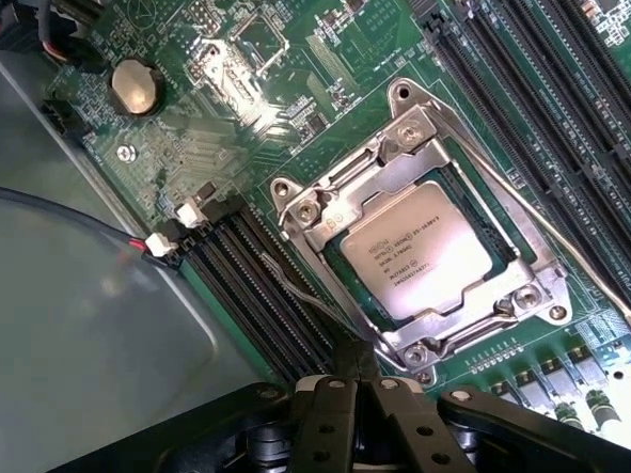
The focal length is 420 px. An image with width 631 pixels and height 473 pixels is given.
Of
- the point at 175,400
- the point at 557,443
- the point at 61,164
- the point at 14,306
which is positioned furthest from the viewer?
the point at 61,164

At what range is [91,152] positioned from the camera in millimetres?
185

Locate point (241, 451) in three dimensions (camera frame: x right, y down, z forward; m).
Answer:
(-0.017, 0.049, 0.094)

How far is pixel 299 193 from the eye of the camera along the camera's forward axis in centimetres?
15.9

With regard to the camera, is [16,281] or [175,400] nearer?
[16,281]

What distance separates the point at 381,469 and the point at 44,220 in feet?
0.470

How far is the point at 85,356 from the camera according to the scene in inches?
5.37

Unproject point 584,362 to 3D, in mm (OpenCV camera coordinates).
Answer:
(94, 44, 143)

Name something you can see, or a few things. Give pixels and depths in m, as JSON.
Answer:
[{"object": "cpu", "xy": [415, 250], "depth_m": 0.149}, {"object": "metal retention bracket", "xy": [299, 209], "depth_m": 0.158}]

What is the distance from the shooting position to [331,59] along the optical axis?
14.7cm

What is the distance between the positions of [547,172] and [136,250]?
0.160 m

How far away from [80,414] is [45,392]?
0.012 m

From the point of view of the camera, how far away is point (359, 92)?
14.7 cm

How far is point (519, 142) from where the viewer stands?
0.134 metres

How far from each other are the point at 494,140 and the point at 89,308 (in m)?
0.150

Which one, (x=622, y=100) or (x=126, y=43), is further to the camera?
(x=126, y=43)

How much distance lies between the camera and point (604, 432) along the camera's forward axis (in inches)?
5.93

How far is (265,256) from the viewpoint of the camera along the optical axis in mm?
172
